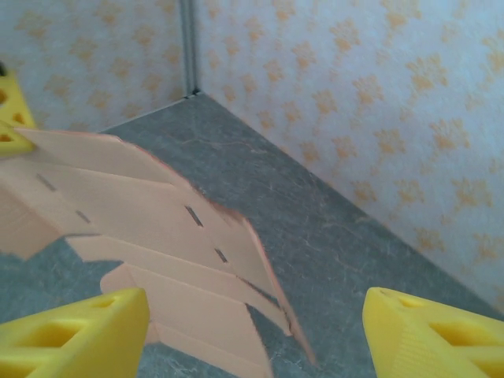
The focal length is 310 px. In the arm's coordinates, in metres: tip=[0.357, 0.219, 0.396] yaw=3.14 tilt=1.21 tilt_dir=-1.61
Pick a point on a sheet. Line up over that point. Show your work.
Sheet: pixel (158, 237)
Going straight down, the gripper lands: below the image
Gap right in the image ≈ -0.063 m
Gap up in the image ≈ 0.089 m
Image right, in the arm's axes = (cos(yaw), sin(yaw)) = (cos(3.14), sin(3.14)) = (-1.000, 0.002)
Image up, in the arm's axes = (-sin(yaw), cos(yaw)) = (-0.002, -1.000)
Move = gap right × image right + gap up × image up = -0.063 × (-1.000, 0.002) + 0.089 × (-0.002, -1.000) = (0.063, -0.089) m
Target = tip + move = (0.357, 0.219) + (0.063, -0.089) = (0.420, 0.130) m
Length of the move = √(0.063² + (-0.089)²) = 0.109 m
Already lined up (within 0.02 m)? 0.109 ≥ 0.02, so no
